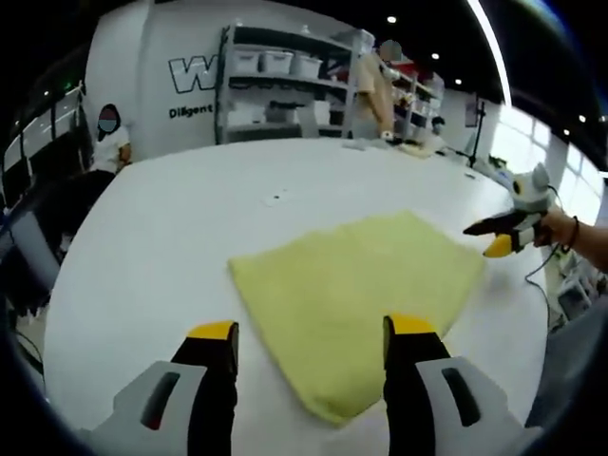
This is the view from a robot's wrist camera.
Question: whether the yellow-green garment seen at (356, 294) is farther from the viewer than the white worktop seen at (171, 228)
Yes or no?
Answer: No

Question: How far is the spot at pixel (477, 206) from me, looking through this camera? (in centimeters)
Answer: Approx. 51.4 centimeters

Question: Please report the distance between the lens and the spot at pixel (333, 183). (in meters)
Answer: Approx. 0.480 meters

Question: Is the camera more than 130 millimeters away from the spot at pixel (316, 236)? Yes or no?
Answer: Yes

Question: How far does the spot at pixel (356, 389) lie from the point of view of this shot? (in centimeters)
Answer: Approx. 12.5 centimeters

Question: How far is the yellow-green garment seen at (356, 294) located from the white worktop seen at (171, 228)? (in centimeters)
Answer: Approx. 29.5 centimeters

